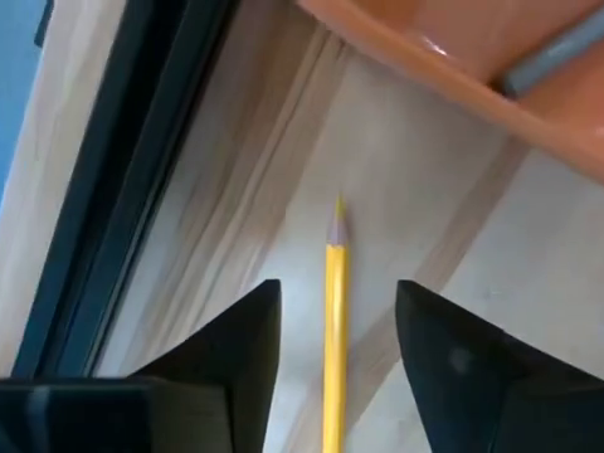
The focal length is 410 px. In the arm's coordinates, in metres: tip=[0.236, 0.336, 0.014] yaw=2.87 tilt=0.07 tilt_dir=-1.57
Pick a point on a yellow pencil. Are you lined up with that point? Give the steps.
Yellow pencil: pixel (334, 330)
Where the gripper would land: (342, 272)
Error right in the picture ≈ -0.002 m
Error up in the picture ≈ -0.020 m
Picture right, in the arm's axes = (cos(yaw), sin(yaw)) = (cos(2.87), sin(2.87)) = (-0.963, 0.268)
Picture up, in the arm's axes = (-sin(yaw), cos(yaw)) = (-0.268, -0.963)
Move = error right · picture right + error up · picture up = -0.002 · (-0.963, 0.268) + (-0.020) · (-0.268, -0.963) = (0.007, 0.019) m
New position = tip + move = (0.236, 0.336) + (0.007, 0.019) = (0.243, 0.355) m
Distance to move = √(0.007² + 0.019²) = 0.02025 m
Lined up (within 0.02 m)? 0.02025 ≥ 0.02, so no
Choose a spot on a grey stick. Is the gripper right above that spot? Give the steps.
Grey stick: pixel (570, 49)
Where the gripper would land: (342, 272)
Error right in the picture ≈ 0.063 m
Error up in the picture ≈ 0.066 m
Picture right, in the arm's axes = (cos(yaw), sin(yaw)) = (cos(2.87), sin(2.87)) = (-0.963, 0.268)
Picture up, in the arm's axes = (-sin(yaw), cos(yaw)) = (-0.268, -0.963)
Move = error right · picture right + error up · picture up = 0.063 · (-0.963, 0.268) + 0.066 · (-0.268, -0.963) = (-0.078, -0.047) m
New position = tip + move = (0.236, 0.336) + (-0.078, -0.047) = (0.158, 0.289) m
Distance to move = √((-0.078)² + (-0.047)²) = 0.091 m
Lined up (within 0.02 m)? 0.091 ≥ 0.02, so no
